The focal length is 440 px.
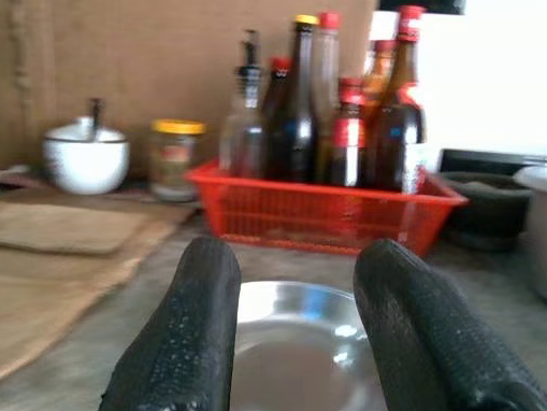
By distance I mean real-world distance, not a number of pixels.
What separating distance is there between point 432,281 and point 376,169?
42.6 cm

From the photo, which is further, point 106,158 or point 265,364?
point 106,158

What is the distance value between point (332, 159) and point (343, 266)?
122 millimetres

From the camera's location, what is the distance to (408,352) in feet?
0.234

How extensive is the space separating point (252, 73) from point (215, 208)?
0.156 metres

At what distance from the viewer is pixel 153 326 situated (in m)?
0.067

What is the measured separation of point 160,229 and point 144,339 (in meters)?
0.456

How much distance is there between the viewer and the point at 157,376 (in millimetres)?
57

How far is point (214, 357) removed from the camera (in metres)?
0.063

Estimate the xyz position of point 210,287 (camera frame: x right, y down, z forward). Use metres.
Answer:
(-0.011, 0.015, 0.077)

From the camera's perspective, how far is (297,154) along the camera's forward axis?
1.669ft

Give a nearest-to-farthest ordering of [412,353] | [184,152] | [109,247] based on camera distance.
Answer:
[412,353] < [109,247] < [184,152]

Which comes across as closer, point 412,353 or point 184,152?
point 412,353

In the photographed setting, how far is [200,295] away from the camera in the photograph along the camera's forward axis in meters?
0.074

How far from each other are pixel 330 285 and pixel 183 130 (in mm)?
319

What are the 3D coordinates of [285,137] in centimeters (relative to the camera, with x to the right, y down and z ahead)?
(1.3, -7.9, 50.9)

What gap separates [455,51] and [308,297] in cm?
47.8

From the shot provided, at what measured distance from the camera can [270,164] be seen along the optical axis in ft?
1.684

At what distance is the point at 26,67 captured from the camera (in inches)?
27.27

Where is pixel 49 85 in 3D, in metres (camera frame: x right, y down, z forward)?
(-0.361, -0.193, 0.695)

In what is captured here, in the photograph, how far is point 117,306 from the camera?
1.126ft

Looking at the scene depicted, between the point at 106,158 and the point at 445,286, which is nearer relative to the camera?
the point at 445,286

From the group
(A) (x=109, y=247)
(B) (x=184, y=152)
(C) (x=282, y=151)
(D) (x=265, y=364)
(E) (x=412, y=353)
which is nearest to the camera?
(E) (x=412, y=353)
